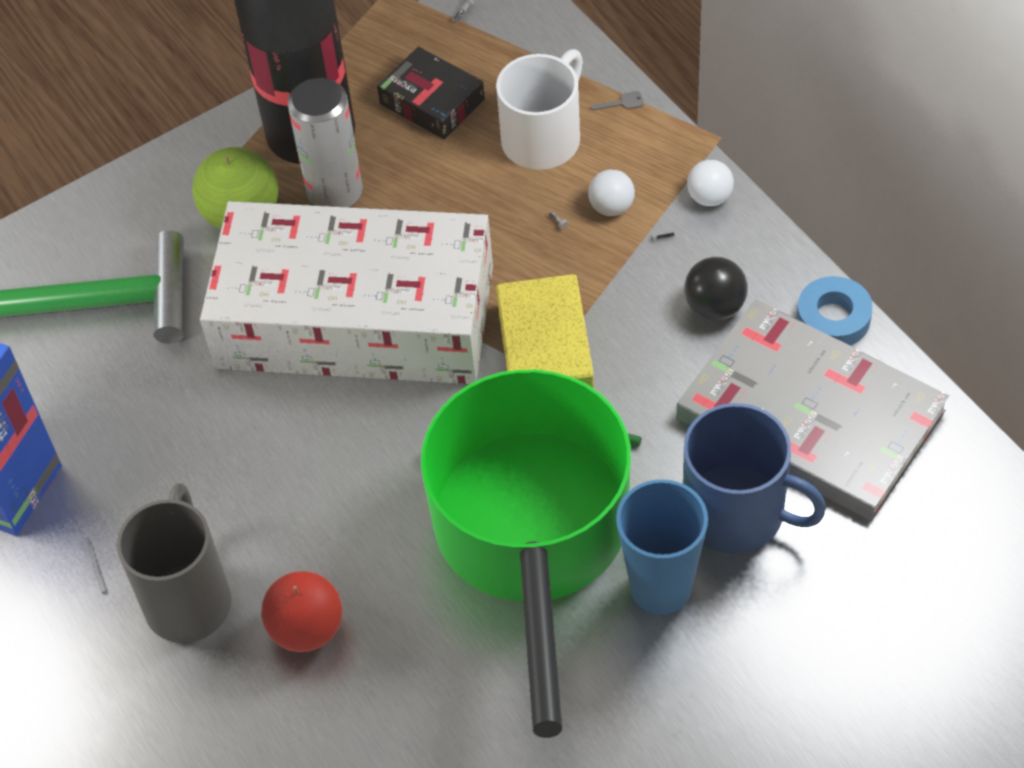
Question: Need depth of the ball at pixel (x=715, y=288) from the camera. In metres, please. Use a full sentence.
Answer: From the viewpoint of this photo, the ball at pixel (x=715, y=288) is 1.81m away.

Question: What's the camera's distance to the pot at pixel (x=523, y=490), in metres? Tell me briefly.
Answer: The pot at pixel (x=523, y=490) sits 1.75m from the camera.

Question: Give me the direct distance from the pot at pixel (x=523, y=490) to the ball at pixel (x=715, y=288). In metres, please. Use a full sentence.
Answer: Measured in 3D, the distance from the pot at pixel (x=523, y=490) to the ball at pixel (x=715, y=288) is 0.25m.

Question: How far is the spot at pixel (x=178, y=665) from me, looking through this camera, in metres? Use a full sentence.
Answer: The distance from the camera to the spot at pixel (x=178, y=665) is 1.68m.

Question: What depth does the camera see the spot at pixel (x=538, y=350) at, in metres? Use a full sentence.
Answer: From where the picture was taken, the spot at pixel (x=538, y=350) is about 1.80m away.

Question: Is the spot at pixel (x=896, y=308) at a shallower depth than the spot at pixel (x=405, y=404)?
Answer: No

Question: If I'm looking through this camera, how far away is the spot at pixel (x=252, y=174), in metres? Tell me briefly.
Answer: The spot at pixel (x=252, y=174) sits 1.88m from the camera.

